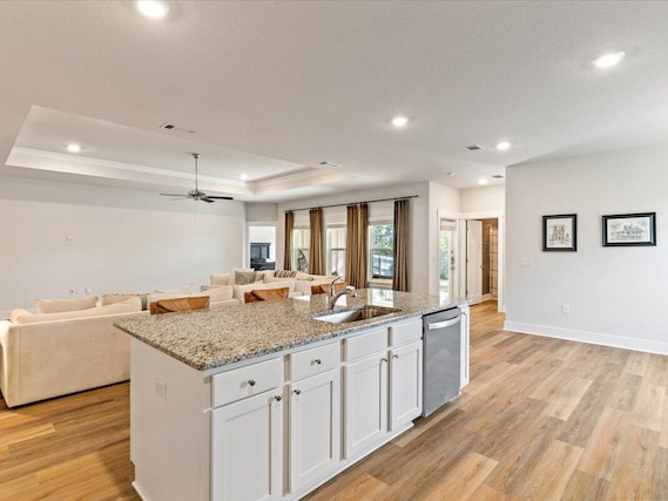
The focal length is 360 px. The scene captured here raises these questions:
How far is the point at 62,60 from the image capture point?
2369 mm

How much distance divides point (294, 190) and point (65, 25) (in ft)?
19.5

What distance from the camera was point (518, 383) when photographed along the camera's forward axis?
3.67 m

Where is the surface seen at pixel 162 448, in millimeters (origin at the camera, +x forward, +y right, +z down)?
(1777, -851, 983)

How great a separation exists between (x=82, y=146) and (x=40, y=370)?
3.56m

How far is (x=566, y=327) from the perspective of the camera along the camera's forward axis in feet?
17.5

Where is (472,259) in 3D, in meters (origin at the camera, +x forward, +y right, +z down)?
(8.60, 3.24, 0.22)

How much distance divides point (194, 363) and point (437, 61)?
2.36 meters

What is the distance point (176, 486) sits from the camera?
1.67m

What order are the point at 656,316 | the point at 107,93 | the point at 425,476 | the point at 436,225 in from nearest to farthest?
1. the point at 425,476
2. the point at 107,93
3. the point at 656,316
4. the point at 436,225

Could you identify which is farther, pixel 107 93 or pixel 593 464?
pixel 107 93

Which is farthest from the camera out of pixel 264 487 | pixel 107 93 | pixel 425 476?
pixel 107 93

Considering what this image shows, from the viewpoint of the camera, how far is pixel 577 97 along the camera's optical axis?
122 inches

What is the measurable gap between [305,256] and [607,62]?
7583 millimetres

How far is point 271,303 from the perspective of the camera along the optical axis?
10.1ft

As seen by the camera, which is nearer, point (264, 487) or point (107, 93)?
point (264, 487)

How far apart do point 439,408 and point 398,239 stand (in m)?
4.64

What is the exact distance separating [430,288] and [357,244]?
1877mm

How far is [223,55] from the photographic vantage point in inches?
93.0

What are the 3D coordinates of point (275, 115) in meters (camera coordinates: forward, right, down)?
(3.48, -0.57, -1.30)

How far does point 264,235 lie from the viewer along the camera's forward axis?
37.8ft

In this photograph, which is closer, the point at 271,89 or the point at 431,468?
the point at 431,468

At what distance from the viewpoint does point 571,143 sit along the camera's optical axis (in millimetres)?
4516
